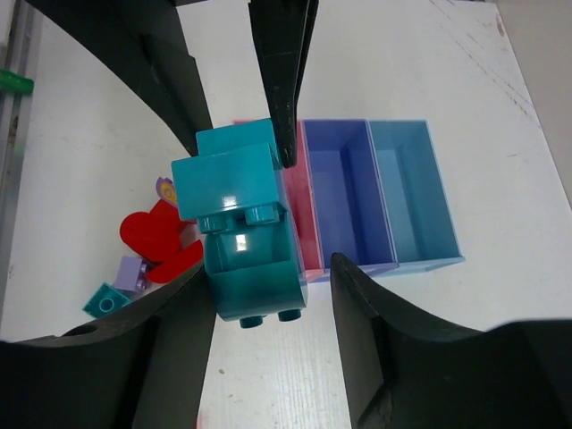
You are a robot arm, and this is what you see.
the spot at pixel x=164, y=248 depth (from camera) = 0.35 m
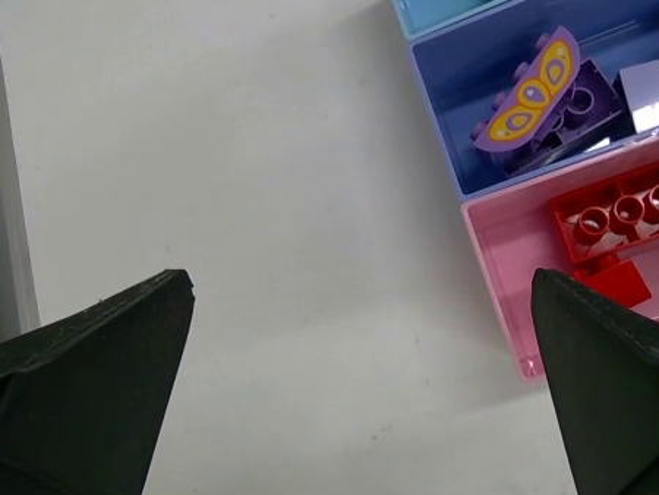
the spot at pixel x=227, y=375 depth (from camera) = 0.33 m
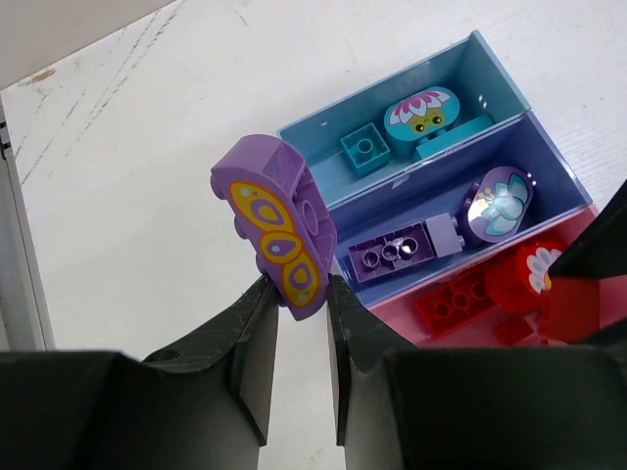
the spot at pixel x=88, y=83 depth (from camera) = 0.42 m
